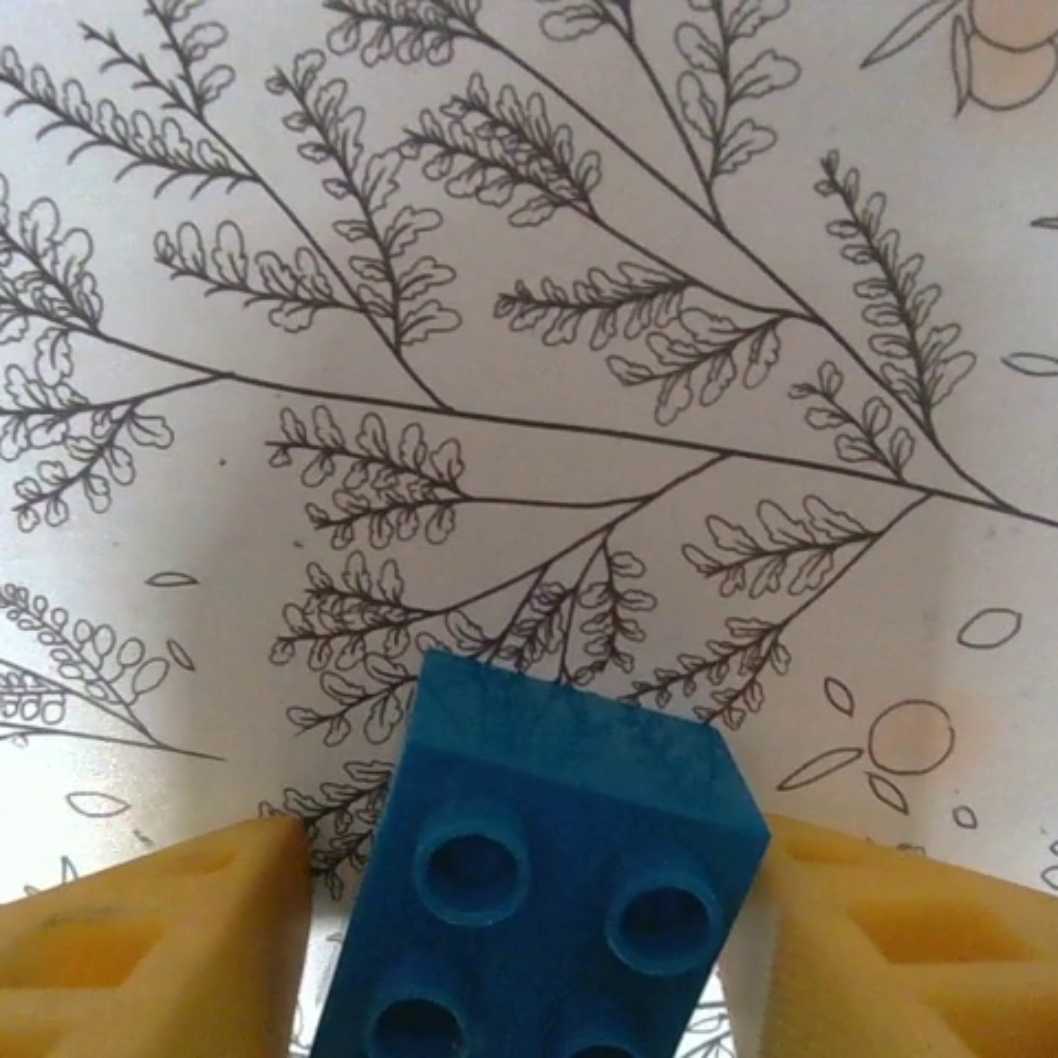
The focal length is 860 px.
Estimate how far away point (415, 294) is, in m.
0.079
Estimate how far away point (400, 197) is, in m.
0.077
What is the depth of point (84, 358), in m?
0.080
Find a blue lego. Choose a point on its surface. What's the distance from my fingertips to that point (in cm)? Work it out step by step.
Where the fingertips would meet: pixel (509, 856), depth ≈ 9.3 cm
Blue lego: pixel (571, 838), depth ≈ 7.4 cm
Ahead = object depth - fingertip depth = 7.4 - 9.3 = -1.9 cm
Right of the fingertips ≈ 0.5 cm
Down from the fingertips ≈ -0.9 cm
Straight-line distance = sqrt(ahead^2 + right^2 + down^2) = sqrt((-1.9)^2 + 0.5^2 + (-0.9)^2) = 2.2 cm
